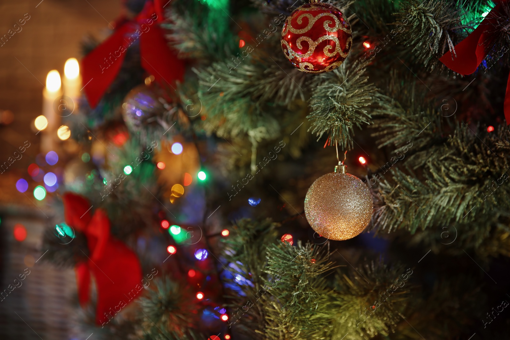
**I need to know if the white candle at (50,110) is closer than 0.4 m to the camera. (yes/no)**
No.

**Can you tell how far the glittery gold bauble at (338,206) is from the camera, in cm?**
46.4 cm.

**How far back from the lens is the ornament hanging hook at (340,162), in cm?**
49.6 cm or so.

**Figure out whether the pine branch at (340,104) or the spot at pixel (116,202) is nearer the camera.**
It looks like the pine branch at (340,104) is nearer.

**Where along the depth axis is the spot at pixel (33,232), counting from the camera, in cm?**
Somewhere near 93.7 cm.

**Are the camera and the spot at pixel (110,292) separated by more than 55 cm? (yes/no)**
Yes.

